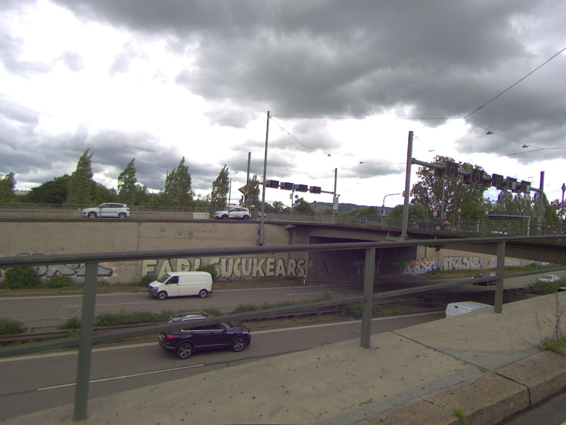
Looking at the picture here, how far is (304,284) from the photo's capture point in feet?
122

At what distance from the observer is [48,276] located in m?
27.6

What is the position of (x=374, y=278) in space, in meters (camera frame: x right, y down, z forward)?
(11.60, 8.12, 45.00)

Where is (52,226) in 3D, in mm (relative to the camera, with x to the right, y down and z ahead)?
(-19128, 1148, 27829)

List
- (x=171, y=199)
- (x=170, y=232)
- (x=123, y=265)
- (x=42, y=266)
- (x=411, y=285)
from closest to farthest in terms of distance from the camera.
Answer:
(x=42, y=266)
(x=123, y=265)
(x=170, y=232)
(x=411, y=285)
(x=171, y=199)

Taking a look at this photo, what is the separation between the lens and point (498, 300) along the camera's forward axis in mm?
35002

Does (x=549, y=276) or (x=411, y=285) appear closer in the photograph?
(x=411, y=285)

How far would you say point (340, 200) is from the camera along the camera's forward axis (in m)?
67.9

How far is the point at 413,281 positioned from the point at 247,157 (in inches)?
1210

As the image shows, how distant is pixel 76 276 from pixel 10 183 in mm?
14615

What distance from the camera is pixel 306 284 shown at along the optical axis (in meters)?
37.1

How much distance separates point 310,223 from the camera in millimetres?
41720

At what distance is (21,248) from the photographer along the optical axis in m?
26.7

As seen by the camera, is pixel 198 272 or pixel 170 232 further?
pixel 170 232

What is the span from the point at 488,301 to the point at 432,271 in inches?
863

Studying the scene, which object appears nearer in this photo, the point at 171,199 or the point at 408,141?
the point at 408,141

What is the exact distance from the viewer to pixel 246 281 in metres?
35.9

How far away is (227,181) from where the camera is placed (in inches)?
1913

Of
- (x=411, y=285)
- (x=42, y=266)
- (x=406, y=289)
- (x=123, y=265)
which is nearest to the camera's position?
(x=42, y=266)

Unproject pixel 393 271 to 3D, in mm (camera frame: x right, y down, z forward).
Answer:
(16194, 8306, 52016)

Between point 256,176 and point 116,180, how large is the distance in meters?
19.1

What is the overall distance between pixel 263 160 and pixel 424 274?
3073 centimetres

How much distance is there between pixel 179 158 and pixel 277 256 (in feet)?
73.6
